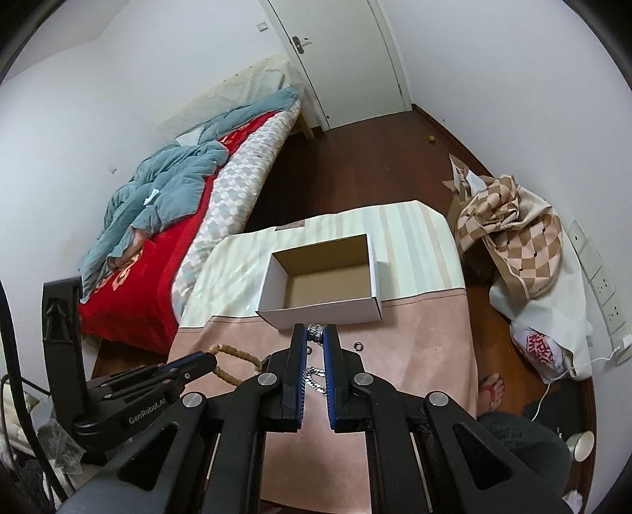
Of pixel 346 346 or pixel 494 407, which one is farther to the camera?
pixel 494 407

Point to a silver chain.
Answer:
[315, 331]

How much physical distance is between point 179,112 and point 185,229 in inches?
84.12

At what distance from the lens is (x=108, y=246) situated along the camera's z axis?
0.84 metres

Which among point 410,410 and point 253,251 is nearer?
point 410,410

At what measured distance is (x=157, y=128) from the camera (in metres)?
1.98

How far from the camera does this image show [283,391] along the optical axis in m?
0.07

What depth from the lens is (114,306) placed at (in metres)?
0.67

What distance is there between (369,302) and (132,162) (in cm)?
272.8

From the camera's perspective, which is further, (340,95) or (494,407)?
(340,95)

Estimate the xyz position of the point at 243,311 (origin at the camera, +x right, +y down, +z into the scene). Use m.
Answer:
(-0.141, 0.085, 0.463)

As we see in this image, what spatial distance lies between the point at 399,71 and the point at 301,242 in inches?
86.45

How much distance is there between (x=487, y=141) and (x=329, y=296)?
1142mm

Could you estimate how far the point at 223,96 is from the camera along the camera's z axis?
176.4cm

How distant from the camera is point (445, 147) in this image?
1325mm

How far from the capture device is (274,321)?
14.97 inches

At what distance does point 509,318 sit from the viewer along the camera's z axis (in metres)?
0.57

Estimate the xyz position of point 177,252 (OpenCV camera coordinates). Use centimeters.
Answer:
(-39.6, -4.6, 62.6)
